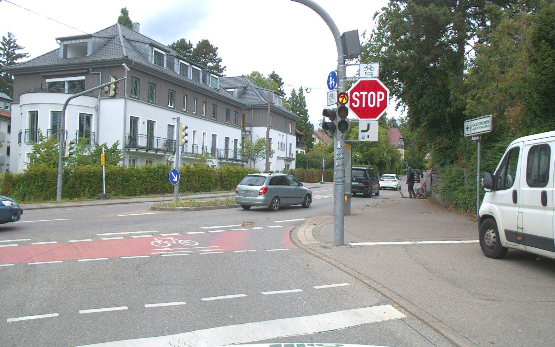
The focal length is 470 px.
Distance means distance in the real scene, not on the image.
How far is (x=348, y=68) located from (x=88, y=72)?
3253cm

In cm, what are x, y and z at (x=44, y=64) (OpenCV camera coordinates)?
(-2035, -869, 3990)

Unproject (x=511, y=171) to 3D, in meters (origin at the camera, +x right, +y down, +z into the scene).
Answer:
(4.05, 0.01, 8.24)

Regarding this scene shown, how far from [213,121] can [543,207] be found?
43.6 m

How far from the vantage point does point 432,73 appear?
20829 millimetres

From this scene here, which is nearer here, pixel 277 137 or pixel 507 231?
pixel 507 231

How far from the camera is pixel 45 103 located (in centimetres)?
3534

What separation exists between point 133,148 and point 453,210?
85.0 feet

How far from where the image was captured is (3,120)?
57.5m

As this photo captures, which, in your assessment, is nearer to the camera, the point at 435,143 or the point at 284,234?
the point at 284,234

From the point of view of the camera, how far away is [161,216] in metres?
15.8

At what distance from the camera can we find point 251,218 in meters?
15.5

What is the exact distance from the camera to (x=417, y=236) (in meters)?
11.6

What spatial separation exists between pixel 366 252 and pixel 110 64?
32.4 meters

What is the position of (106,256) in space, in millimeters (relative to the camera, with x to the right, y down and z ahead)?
(-3082, 1434, 8210)

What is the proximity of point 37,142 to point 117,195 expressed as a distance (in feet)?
37.4

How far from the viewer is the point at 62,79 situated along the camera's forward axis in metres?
38.7

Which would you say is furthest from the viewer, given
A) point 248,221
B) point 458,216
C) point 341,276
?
point 458,216

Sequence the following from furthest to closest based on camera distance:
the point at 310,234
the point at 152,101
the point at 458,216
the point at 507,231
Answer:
1. the point at 152,101
2. the point at 458,216
3. the point at 310,234
4. the point at 507,231

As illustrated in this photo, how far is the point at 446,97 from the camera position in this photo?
19.6 metres

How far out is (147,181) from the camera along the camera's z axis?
30.8m

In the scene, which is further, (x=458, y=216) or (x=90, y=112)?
(x=90, y=112)

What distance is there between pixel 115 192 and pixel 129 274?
23.6 metres
